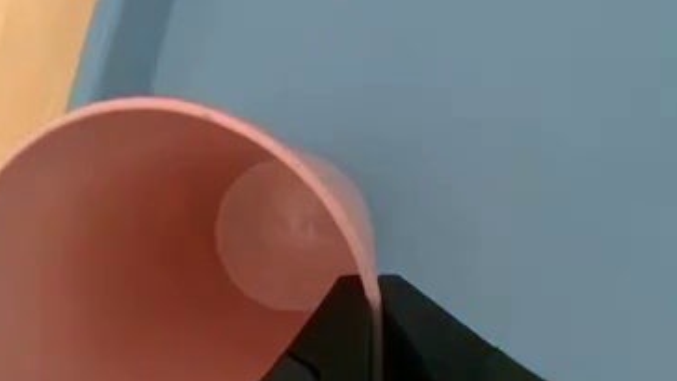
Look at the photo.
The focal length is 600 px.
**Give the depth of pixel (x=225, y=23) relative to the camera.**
Along the camera's viewing axis, pixel (x=225, y=23) is 228 millimeters out.

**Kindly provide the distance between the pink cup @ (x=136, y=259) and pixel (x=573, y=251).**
The distance of the pink cup @ (x=136, y=259) from pixel (x=573, y=251) is about 147 millimeters.

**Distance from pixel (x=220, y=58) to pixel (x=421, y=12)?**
Straight-line distance, pixel (x=421, y=12) to pixel (x=220, y=58): 77 millimeters.

